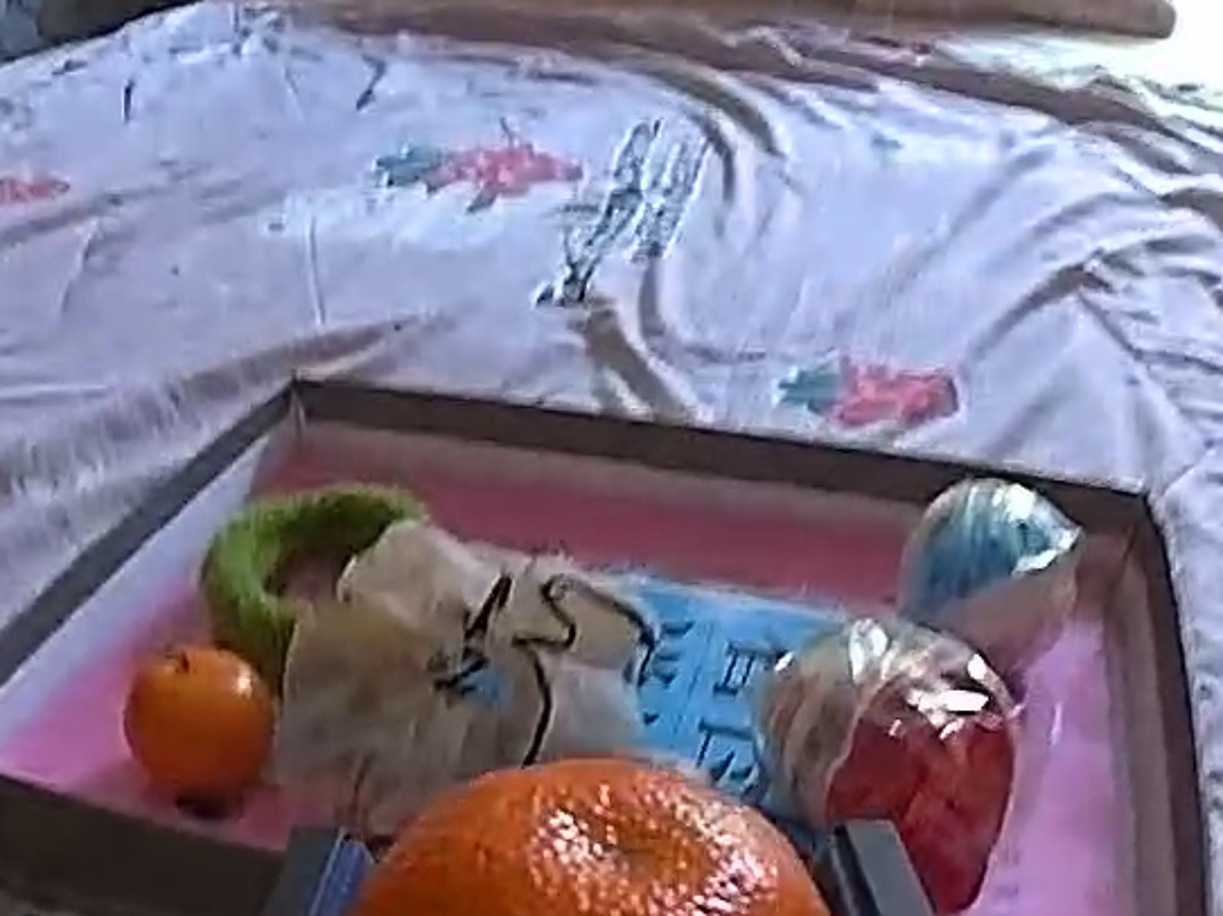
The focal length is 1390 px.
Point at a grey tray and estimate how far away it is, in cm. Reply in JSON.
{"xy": [1169, 736], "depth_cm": 33.6}
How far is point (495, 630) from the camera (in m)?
0.340
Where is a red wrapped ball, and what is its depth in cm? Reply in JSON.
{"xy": [921, 759], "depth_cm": 29.3}
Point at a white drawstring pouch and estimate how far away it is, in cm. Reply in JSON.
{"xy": [447, 680], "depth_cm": 33.0}
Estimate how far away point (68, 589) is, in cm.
37.6
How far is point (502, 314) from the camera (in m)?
0.597
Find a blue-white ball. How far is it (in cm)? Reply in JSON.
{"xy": [989, 560], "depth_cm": 34.7}
